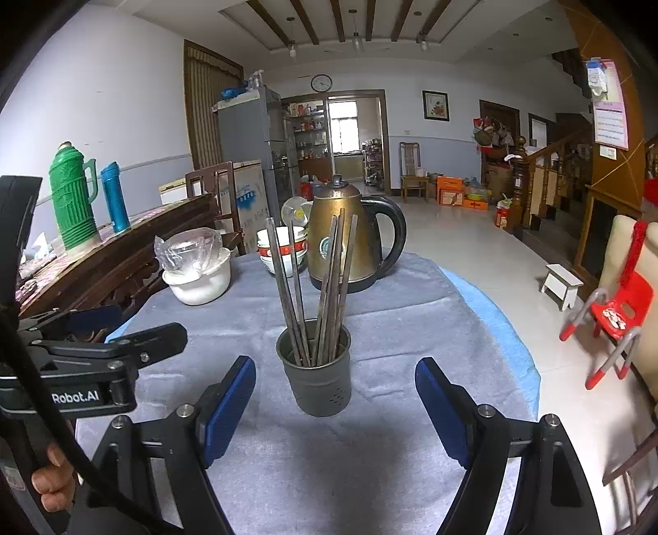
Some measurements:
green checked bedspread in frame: no
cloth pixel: (411, 325)
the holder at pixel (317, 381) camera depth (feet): 0.8
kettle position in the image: (364, 240)
